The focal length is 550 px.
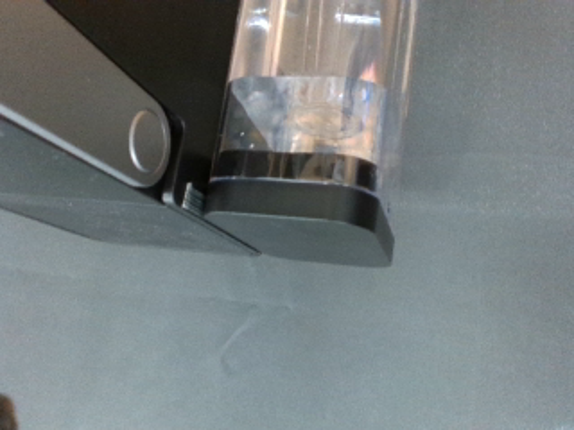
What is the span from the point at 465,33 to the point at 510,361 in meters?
0.262

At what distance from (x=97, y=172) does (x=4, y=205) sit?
0.122 meters

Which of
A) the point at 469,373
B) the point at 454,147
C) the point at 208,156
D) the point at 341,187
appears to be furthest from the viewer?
the point at 454,147

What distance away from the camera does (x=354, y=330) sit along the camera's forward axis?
412mm

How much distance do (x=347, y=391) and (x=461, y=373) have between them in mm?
82

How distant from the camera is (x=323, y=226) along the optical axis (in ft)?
0.750

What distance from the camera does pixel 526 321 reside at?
0.389 m

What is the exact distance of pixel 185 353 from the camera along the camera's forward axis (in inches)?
17.17

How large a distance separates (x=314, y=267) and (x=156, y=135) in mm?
244

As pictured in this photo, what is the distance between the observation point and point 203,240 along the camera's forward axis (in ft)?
0.998

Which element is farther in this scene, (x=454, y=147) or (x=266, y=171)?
(x=454, y=147)

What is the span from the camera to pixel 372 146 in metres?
0.232

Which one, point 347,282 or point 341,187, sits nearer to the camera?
point 341,187

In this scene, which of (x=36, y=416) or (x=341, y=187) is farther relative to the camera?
(x=36, y=416)

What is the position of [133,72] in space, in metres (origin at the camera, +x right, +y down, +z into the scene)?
(-0.056, -0.049, 0.190)

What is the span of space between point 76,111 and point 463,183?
0.323m

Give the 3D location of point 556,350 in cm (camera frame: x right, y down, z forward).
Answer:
(17.9, 9.4, 38.0)

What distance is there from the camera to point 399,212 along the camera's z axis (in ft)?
1.407

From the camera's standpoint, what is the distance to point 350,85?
0.783 ft

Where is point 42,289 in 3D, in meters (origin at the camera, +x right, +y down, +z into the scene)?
(-0.223, 0.066, 0.485)

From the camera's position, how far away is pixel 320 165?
0.225 m

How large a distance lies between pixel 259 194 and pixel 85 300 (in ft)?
1.013

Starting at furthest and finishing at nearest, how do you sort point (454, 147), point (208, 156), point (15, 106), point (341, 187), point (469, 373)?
point (454, 147)
point (469, 373)
point (208, 156)
point (341, 187)
point (15, 106)
